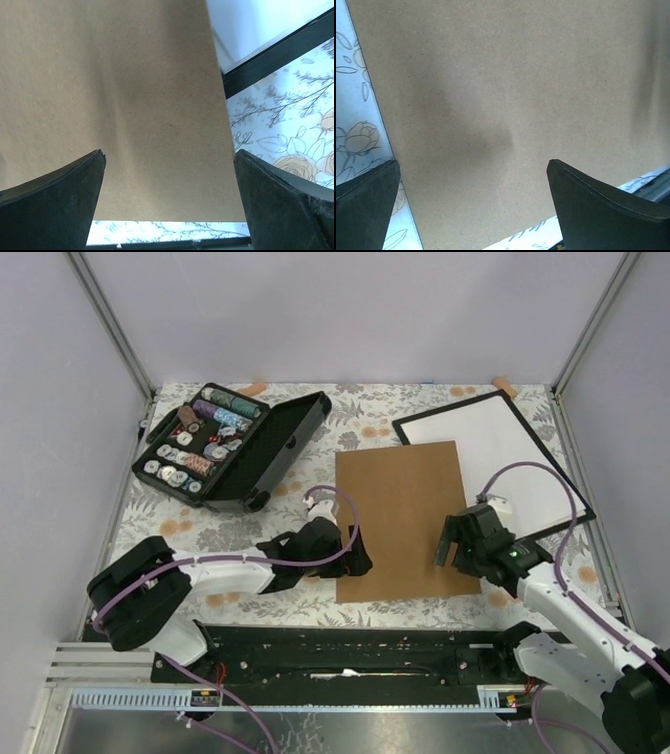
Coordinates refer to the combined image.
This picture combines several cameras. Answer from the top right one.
### Range to the board at 534,75 in centimetres? Tell me briefly.
19.2 centimeters.

### Range to the spot at 571,198 in centimetres? Tell me briefly.
11.6 centimeters.

### Range to the spot at 404,14 in centimetres? Tell me briefly.
13.5 centimeters.

### Range to the spot at 612,72 in centimetres? Tell me briefly.
24.2 centimeters.

### Range to the spot at 381,120 in centimetres? Tell me briefly.
13.7 centimeters.

### Range to the spot at 588,245 in centimetres? Tell me briefly.
9.8 centimeters.

